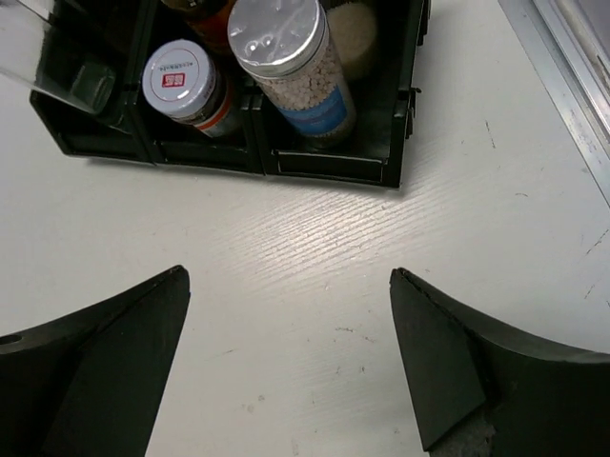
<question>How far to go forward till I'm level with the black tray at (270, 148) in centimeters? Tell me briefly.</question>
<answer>Something like 17.5 centimetres.</answer>
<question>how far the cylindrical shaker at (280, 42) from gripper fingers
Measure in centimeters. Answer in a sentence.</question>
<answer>The fingertips are 14.5 centimetres from the cylindrical shaker at (280, 42).</answer>
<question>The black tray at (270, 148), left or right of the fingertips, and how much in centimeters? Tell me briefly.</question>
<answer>2.5 centimetres left, approximately.</answer>
